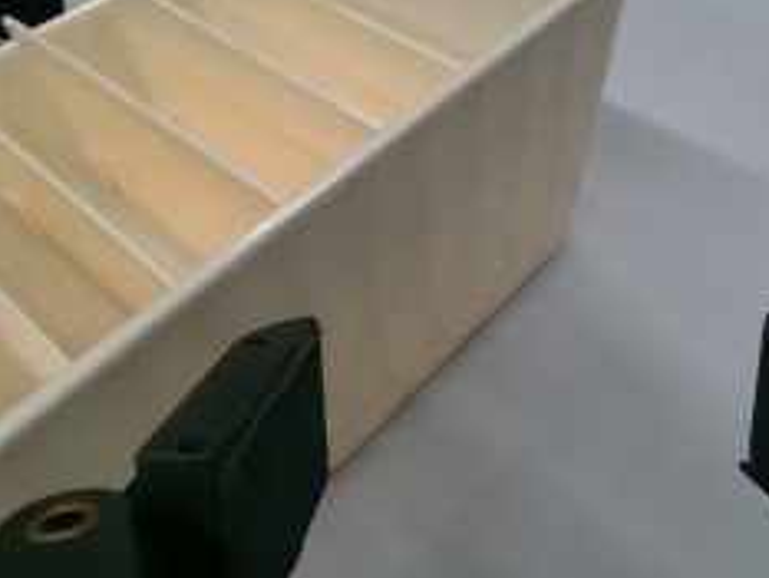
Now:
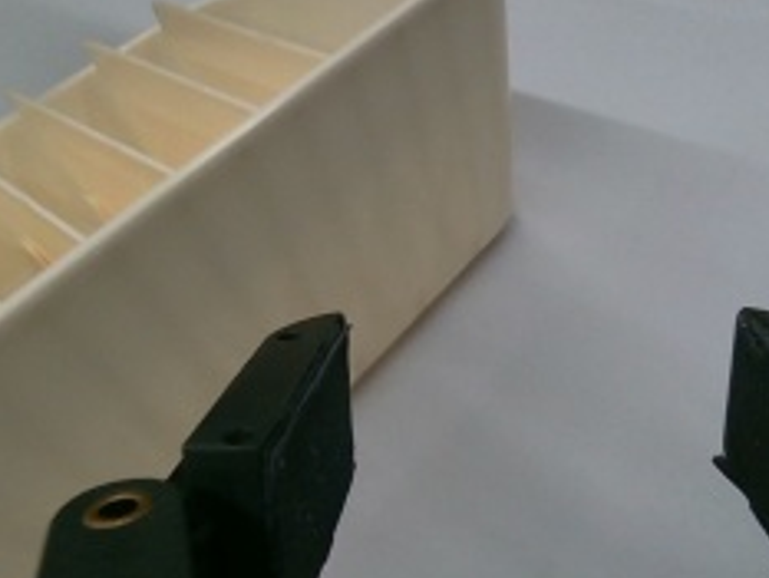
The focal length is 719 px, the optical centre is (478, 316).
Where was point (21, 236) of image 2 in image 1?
[5, 186]
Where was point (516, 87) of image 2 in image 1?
hidden
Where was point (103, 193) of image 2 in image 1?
[103, 144]
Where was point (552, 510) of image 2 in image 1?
[604, 572]
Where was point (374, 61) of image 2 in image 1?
[497, 78]
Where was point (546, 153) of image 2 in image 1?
[598, 160]
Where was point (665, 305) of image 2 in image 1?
[722, 352]
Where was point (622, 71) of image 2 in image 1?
[679, 76]
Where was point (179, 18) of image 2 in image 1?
out of view
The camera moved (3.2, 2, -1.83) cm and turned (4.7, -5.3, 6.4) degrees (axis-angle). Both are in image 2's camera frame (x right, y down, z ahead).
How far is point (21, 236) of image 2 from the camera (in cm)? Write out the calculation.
Same point in image 1: (5, 186)
Lens distortion: small
With the camera's turn undone = (5, 186) rotated by (-4.7, 5.3, -6.4) degrees = (91, 298)
Parallax in x = 91 - 21 = 70 px
Pixels from centre = 91 - 478 = -387 px
Depth = (focal length * move right - pixels from centre * move ahead) / parallax = (719 * 3.2 - (-387) * (-1.83)) / 70 = (2300.8 - 708.21) / 70 = 1592.59 / 70 = 22.8 cm
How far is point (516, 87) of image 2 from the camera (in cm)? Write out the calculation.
Same point in image 1: hidden, so can't triangulate
Depth ~ 27.9 cm
